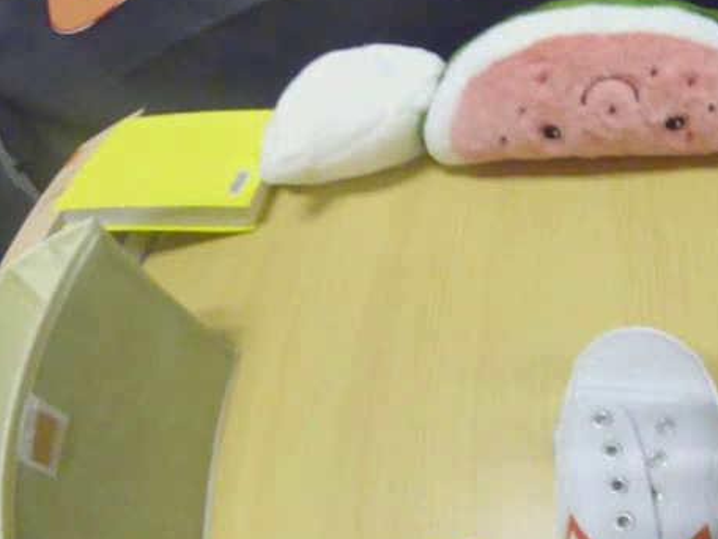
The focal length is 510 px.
Of the plush watermelon slice at (611, 90) and the spot at (402, 30), which sits deeper in the scene?
spot at (402, 30)
How much distance separates the camera from the spot at (506, 364) (centimeters)?
28.5
Determine whether the spot at (425, 177) is positioned at a distance of less than 95 centimetres from the camera. Answer yes or no.
yes
